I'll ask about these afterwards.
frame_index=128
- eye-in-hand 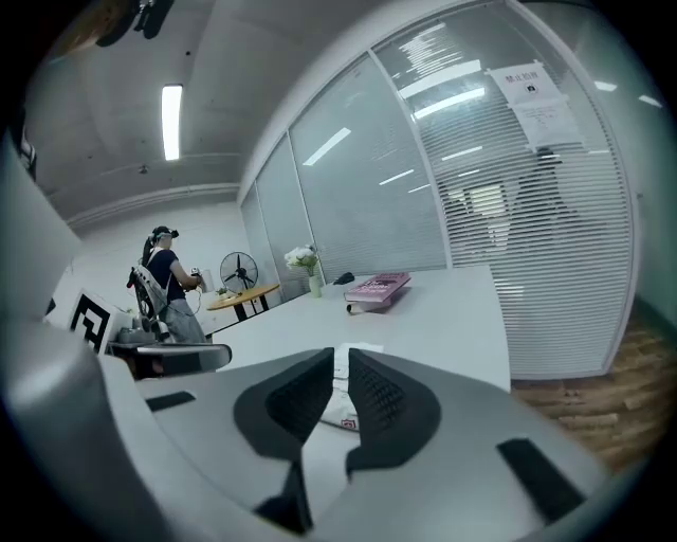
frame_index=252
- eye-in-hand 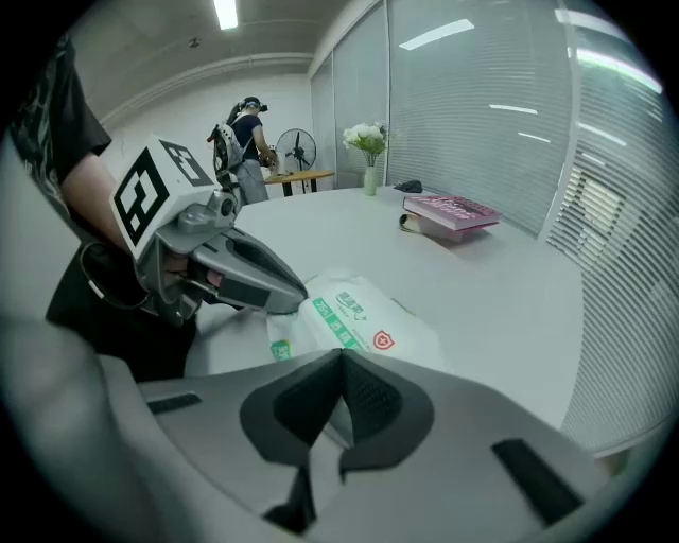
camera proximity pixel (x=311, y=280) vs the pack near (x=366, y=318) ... pack near (x=366, y=318)
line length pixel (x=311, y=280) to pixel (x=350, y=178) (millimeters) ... 1908
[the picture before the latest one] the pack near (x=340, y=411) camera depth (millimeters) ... 163
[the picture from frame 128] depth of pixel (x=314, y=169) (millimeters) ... 1271
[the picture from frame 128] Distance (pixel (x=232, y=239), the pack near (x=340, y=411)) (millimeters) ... 3686
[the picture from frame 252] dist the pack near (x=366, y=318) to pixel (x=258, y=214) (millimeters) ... 584
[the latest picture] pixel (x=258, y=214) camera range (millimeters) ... 541
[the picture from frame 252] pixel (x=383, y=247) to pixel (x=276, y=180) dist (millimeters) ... 1712
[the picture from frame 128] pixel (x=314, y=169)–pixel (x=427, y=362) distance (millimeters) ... 1527
